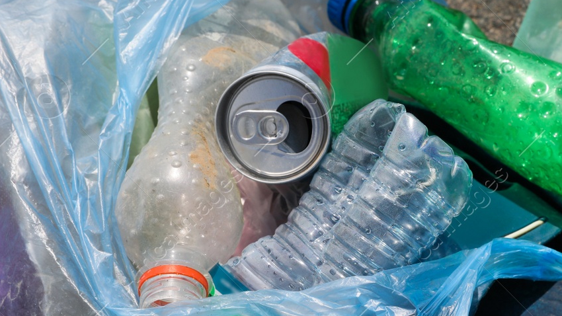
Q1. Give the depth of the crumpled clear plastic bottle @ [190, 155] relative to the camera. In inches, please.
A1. 22.1 in, roughly.

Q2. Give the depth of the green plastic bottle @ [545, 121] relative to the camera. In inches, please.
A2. 23.2 in, roughly.

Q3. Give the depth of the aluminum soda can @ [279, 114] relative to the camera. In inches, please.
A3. 21.6 in, roughly.

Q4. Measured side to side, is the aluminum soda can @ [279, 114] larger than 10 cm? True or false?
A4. False

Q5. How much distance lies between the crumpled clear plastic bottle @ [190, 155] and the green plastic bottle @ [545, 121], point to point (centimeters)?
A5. Around 18.5 cm, point to point.

